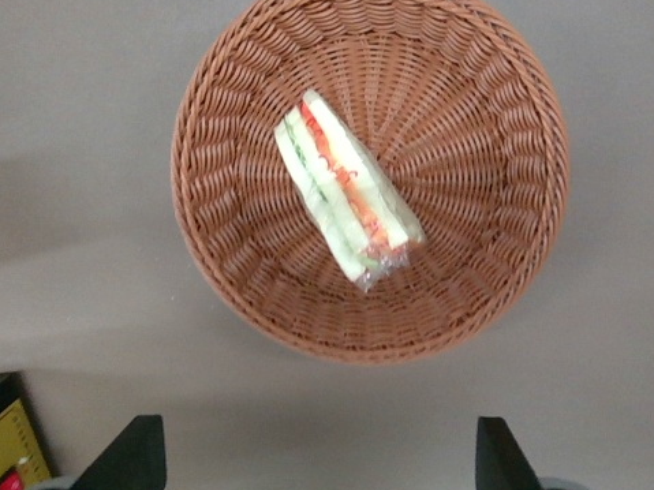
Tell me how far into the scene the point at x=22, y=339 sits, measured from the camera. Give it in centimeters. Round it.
About 52 cm from the camera.
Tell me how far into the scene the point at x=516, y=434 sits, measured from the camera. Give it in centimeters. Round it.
About 50 cm from the camera.
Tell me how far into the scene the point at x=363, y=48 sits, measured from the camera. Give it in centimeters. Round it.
About 40 cm from the camera.
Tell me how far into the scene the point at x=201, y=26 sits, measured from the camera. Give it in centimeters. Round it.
About 42 cm from the camera.
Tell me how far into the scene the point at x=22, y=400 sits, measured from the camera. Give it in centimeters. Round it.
About 54 cm from the camera.
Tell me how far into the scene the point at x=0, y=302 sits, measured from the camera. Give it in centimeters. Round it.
About 51 cm from the camera.
